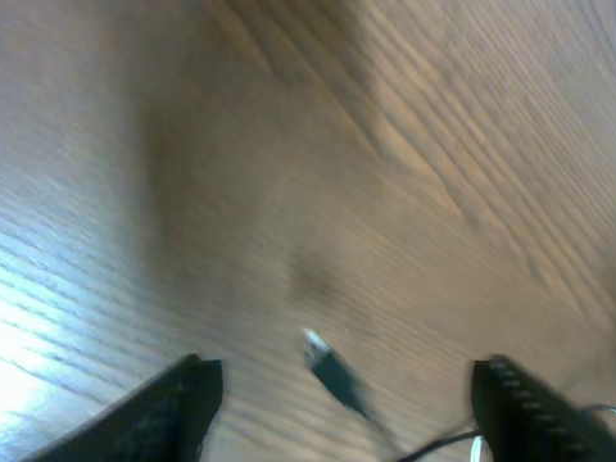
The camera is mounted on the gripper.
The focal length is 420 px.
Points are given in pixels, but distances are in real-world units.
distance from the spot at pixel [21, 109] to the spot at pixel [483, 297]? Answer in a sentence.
The 3D distance between the spot at pixel [21, 109] and the spot at pixel [483, 297] comes to 289mm.
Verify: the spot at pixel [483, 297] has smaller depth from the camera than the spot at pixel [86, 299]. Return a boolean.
false
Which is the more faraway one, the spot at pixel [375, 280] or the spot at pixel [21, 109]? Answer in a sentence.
Depth comparison of the spot at pixel [375, 280] and the spot at pixel [21, 109]: the farther is the spot at pixel [375, 280].
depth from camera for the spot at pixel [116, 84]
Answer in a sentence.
The distance between the lens and the spot at pixel [116, 84] is 187mm.
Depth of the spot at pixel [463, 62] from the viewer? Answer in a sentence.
From the lens, the spot at pixel [463, 62] is about 263mm away.
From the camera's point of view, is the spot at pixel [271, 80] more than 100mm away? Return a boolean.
true
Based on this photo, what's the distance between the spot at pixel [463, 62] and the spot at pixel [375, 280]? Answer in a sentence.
A straight line from the spot at pixel [463, 62] to the spot at pixel [375, 280] would be 154mm long.
